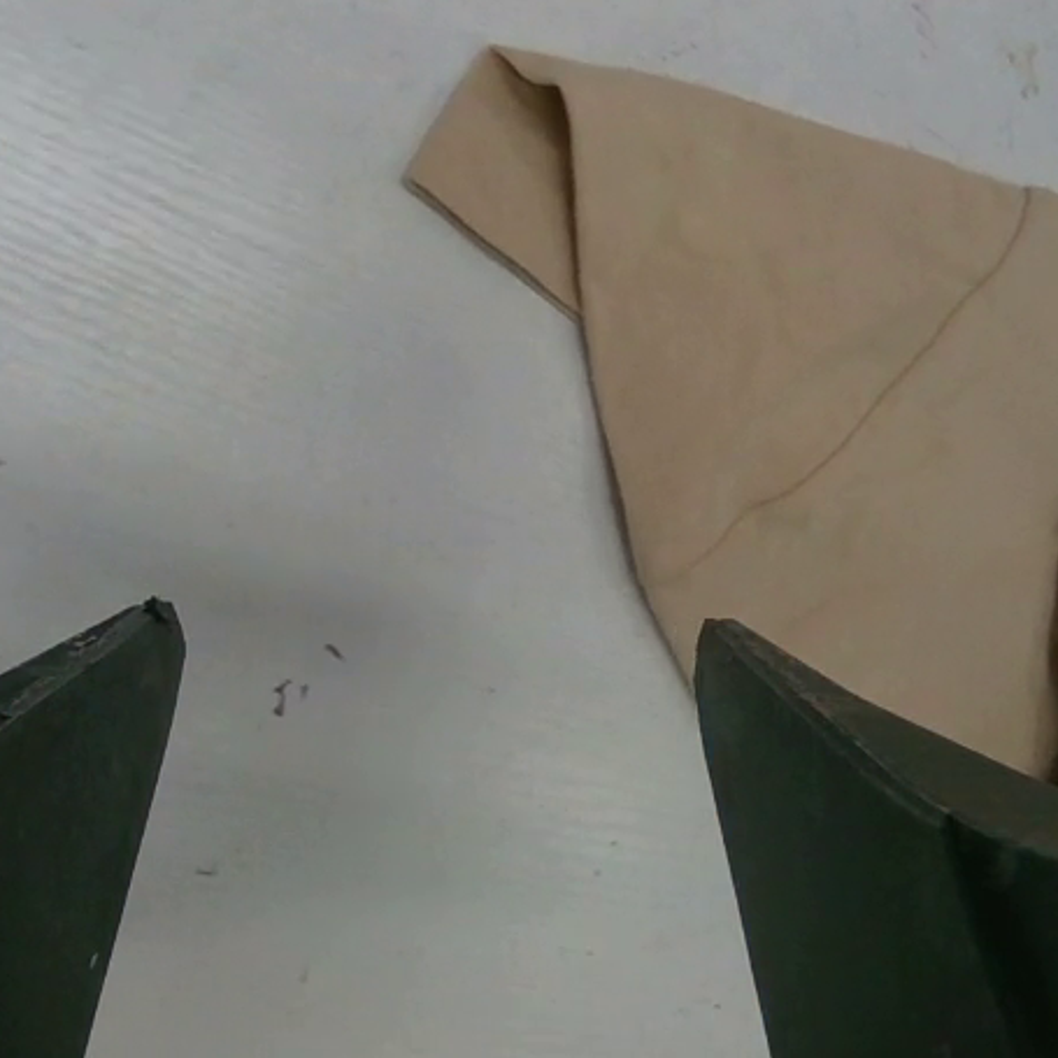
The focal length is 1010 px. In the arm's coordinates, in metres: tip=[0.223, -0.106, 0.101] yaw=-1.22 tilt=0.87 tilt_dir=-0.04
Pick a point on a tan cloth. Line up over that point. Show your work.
Tan cloth: pixel (887, 333)
Spot straight below the gripper: (284, 556)
Gap right in the picture: about 0.180 m
Gap up in the picture: about 0.058 m
Picture right, in the arm's axes = (cos(yaw), sin(yaw)) = (cos(-1.22), sin(-1.22)) = (0.344, -0.939)
Picture up, in the arm's axes = (-sin(yaw), cos(yaw)) = (0.939, 0.344)
Move = gap right * picture right + gap up * picture up = 0.180 * (0.344, -0.939) + 0.058 * (0.939, 0.344) = (0.116, -0.149) m
Goal = tip + move = (0.223, -0.106) + (0.116, -0.149) = (0.339, -0.255) m
Length of the move = sqrt(0.116^2 + (-0.149)^2) = 0.189 m
Already lined up (within 0.02 m)? 0.189 >= 0.02, so no
